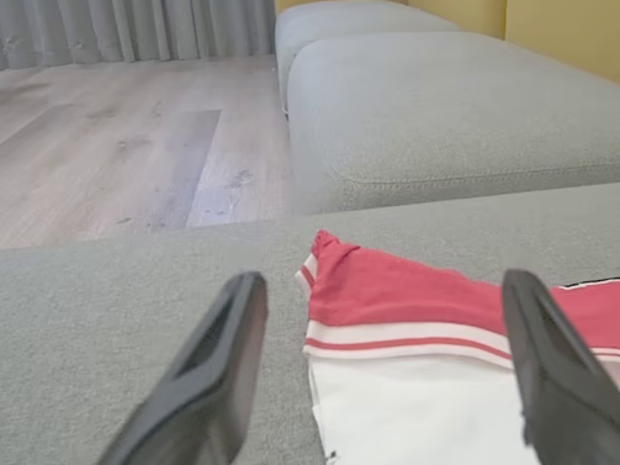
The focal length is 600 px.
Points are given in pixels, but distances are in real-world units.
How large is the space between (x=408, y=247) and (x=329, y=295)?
12.3 cm

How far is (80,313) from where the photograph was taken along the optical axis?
35.4 cm

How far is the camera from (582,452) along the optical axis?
7.1cm

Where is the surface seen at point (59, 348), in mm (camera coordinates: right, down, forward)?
(-128, 60, 324)

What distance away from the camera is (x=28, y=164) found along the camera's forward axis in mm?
1903

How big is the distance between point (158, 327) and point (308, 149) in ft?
1.810

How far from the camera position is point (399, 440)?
0.220 m

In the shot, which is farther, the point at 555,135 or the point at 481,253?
the point at 555,135

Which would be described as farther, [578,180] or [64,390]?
[578,180]

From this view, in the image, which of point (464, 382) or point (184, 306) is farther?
point (184, 306)

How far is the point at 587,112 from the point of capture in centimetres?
73.8

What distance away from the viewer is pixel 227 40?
362.4cm

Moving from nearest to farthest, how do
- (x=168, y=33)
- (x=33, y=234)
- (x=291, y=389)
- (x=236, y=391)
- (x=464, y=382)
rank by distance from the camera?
(x=236, y=391)
(x=464, y=382)
(x=291, y=389)
(x=33, y=234)
(x=168, y=33)

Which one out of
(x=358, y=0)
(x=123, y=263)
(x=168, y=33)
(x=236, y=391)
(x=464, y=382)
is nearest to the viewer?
(x=236, y=391)

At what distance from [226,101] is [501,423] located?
245.0 cm

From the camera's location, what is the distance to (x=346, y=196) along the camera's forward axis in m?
0.663

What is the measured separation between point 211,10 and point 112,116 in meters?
1.431

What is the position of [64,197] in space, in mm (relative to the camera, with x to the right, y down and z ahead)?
(-625, -88, 1623)

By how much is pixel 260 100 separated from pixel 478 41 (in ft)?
4.320

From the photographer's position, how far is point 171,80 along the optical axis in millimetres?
3011

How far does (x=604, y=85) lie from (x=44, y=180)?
1474mm

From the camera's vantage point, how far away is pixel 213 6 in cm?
355.0

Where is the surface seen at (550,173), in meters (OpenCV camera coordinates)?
(0.268, -0.067, 0.649)
